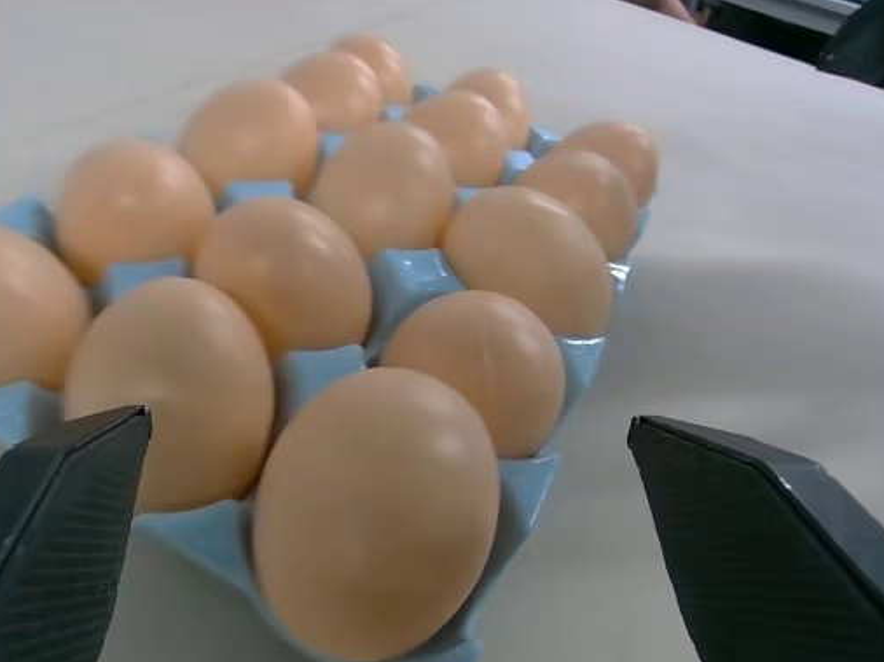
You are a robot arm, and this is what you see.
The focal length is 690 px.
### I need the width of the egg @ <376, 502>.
Roughly 3.6 cm.

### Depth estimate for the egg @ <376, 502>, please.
Roughly 9.6 cm.

